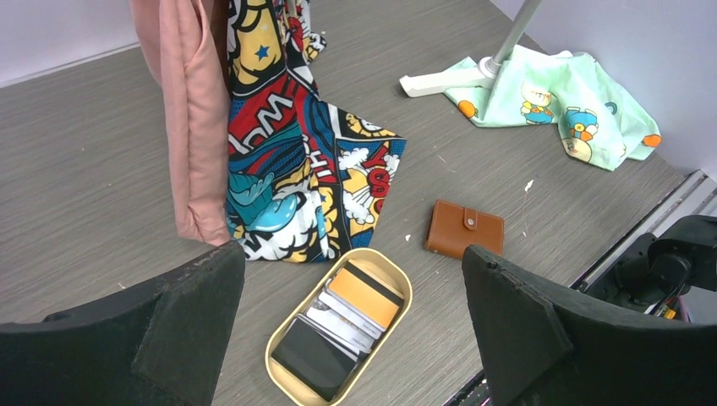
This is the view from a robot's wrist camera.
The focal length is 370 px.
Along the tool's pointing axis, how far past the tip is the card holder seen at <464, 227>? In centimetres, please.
Around 22.2 centimetres.

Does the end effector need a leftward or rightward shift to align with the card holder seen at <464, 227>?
Right.

